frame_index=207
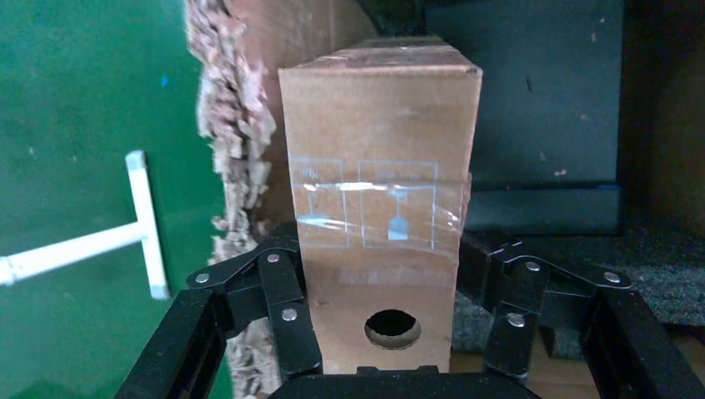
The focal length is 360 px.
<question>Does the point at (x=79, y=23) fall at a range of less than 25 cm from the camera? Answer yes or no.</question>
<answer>no</answer>
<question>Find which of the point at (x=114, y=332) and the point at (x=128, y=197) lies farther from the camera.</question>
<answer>the point at (x=114, y=332)</answer>
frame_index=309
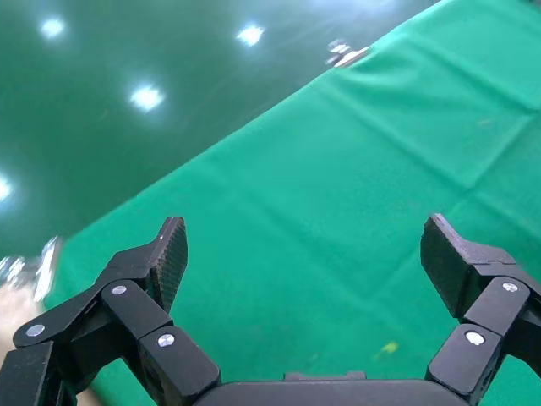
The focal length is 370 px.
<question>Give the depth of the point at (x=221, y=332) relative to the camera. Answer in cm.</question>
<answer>43.1 cm</answer>
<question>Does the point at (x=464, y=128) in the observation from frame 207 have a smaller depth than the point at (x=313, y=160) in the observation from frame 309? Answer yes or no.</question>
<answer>yes</answer>
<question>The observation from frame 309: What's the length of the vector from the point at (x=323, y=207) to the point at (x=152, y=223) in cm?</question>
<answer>23.3 cm</answer>
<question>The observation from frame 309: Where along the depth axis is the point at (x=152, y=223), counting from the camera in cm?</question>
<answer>48.4 cm</answer>
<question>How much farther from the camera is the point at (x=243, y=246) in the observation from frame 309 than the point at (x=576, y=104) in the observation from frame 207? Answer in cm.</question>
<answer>21.1 cm</answer>
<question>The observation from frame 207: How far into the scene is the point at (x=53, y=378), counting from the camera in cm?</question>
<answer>57.6 cm</answer>
